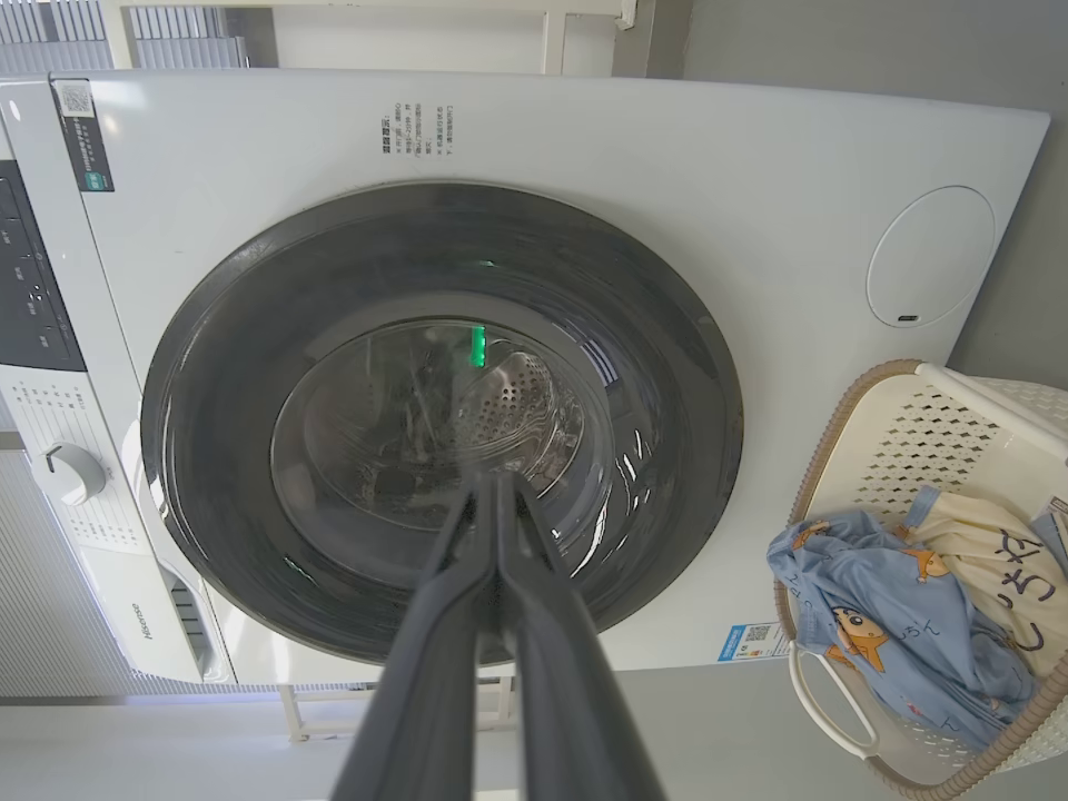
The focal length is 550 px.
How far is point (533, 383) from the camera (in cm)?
46.7
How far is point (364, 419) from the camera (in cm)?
47.0
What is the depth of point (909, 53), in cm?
49.5
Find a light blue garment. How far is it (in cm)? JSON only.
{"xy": [882, 599], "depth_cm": 40.5}
